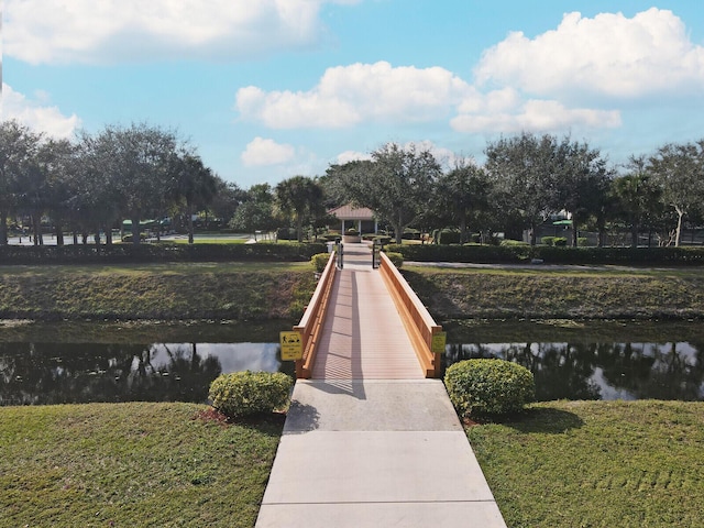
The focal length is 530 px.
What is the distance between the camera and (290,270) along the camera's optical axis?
2398 centimetres

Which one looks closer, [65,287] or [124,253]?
[65,287]

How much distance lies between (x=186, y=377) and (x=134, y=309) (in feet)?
28.7

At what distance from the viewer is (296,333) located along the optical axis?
9562mm

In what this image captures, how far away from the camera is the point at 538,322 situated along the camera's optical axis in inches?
792

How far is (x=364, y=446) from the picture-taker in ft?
23.7

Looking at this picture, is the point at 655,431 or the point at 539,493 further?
the point at 655,431

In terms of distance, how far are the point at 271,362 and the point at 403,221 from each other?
63.1ft

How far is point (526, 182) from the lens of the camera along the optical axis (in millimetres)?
30453

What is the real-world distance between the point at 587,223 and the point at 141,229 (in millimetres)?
42504

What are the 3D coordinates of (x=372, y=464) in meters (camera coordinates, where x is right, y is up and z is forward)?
(0.26, -2.55, 6.70)

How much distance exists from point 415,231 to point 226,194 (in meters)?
28.7

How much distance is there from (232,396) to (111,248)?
876 inches

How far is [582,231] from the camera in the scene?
157 feet

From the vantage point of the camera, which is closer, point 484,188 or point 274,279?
point 274,279

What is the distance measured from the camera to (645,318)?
68.5 feet

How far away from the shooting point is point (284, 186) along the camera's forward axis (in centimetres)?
3612

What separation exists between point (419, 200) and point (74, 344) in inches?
782

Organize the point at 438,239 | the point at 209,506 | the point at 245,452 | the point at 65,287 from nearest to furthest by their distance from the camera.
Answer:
the point at 209,506 < the point at 245,452 < the point at 65,287 < the point at 438,239

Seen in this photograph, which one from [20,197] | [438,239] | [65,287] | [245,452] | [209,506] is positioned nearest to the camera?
[209,506]

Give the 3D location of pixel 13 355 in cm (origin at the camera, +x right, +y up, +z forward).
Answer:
(-972, -264, 1516)

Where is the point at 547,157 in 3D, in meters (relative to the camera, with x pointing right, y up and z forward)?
(11.37, 6.18, 30.73)

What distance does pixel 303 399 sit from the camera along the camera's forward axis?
8945mm
